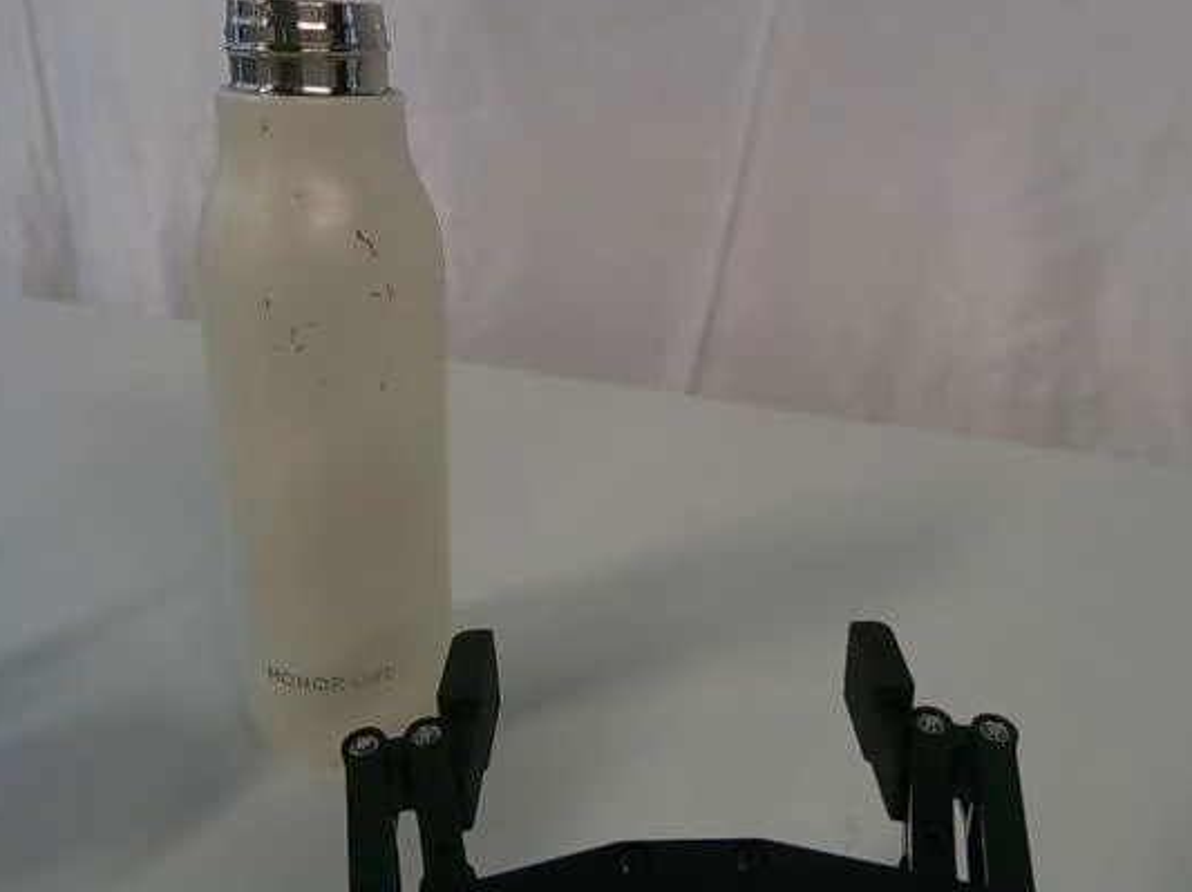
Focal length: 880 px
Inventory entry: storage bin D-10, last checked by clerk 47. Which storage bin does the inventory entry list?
Bin D-10.

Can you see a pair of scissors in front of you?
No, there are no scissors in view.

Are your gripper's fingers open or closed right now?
They are open.

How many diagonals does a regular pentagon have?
A regular pentagon has five diagonals.

What does the thermos at pixel (329, 381) measure across, in centimeters? Return JSON.
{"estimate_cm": 6.2}

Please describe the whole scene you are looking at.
A cream-colored bottle with a shiny metallic top and some dark scuff marks stands on a pale surface, to the left. Behind it hangs a light, wrinkled fabric backdrop. Black gripper fingers are visible along the bottom of the view.

